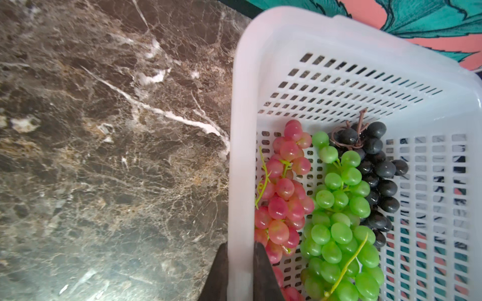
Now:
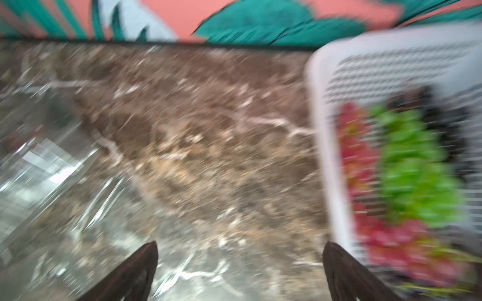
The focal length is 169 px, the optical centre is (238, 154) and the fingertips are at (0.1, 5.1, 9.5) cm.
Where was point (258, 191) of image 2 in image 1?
[152, 241]
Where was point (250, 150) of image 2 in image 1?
[146, 169]
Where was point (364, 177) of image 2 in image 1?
[290, 241]
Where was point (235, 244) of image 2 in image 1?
out of view
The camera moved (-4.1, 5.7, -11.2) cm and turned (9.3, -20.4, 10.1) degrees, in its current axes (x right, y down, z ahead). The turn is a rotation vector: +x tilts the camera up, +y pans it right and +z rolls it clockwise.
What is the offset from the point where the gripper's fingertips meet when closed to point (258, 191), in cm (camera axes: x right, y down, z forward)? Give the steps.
Same point in image 1: (152, 241)
Lens distortion: small
With the camera's turn undone = (152, 241) rotated by (-9.3, 20.4, -10.1) degrees = (232, 278)
Parallax in y = 278 - 191 = 87 px
Pixels from centre = 278 - 154 = 124 px
Depth = (focal length · move down - pixels from centre · move ahead) / parallax = (169 · 5.7 - 124 · (-11.2)) / 87 = (963.3 - (-1388.8)) / 87 = 2352.1 / 87 = 27.0 cm
Right of the camera ≈ 3.3 cm
Down from the camera ≈ 5.5 cm
From the fingertips = (right, down, depth) - fingertips = (3.3, 5.5, 27.0) - (0.1, 5.1, 9.5) = (3.2, 0.4, 17.5) cm
Would closing now pinch that exact spot? no
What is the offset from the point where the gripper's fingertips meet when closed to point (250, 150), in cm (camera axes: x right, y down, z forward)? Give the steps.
Same point in image 1: (146, 169)
Lens distortion: small
With the camera's turn undone = (146, 169) rotated by (-9.3, 20.4, -10.1) degrees = (218, 204)
Parallax in y = 204 - 150 = 54 px
Pixels from centre = 204 - 154 = 50 px
Depth = (focal length · move down - pixels from centre · move ahead) / parallax = (169 · 5.7 - 50 · (-11.2)) / 54 = (963.3 - (-560)) / 54 = 1523.3 / 54 = 28.2 cm
Right of the camera = (x - centre x) · depth / focal length = (250 - 238) · 28.2 / 169 = 2.0 cm
Down from the camera = (y - centre y) · depth / focal length = (150 - 154) · 28.2 / 169 = -0.7 cm
From the fingertips = (right, down, depth) - fingertips = (2.0, -0.7, 28.2) - (0.1, 5.1, 9.5) = (1.9, -5.8, 18.7) cm
Would closing now pinch that exact spot? no
